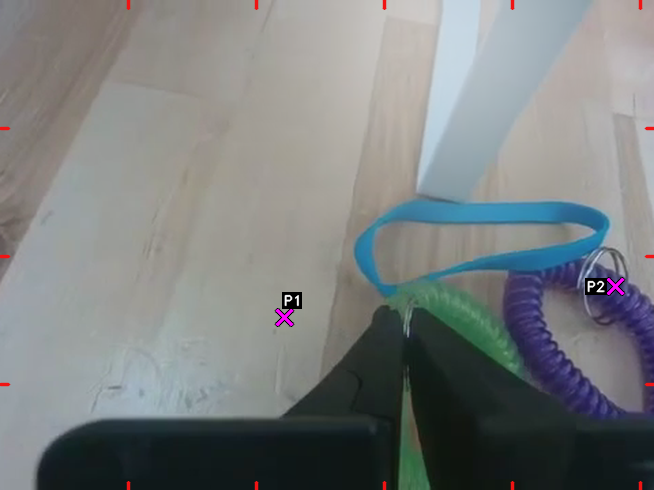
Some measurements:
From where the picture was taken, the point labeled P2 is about 11.9 cm away.
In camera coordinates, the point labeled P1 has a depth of 12.1 cm.
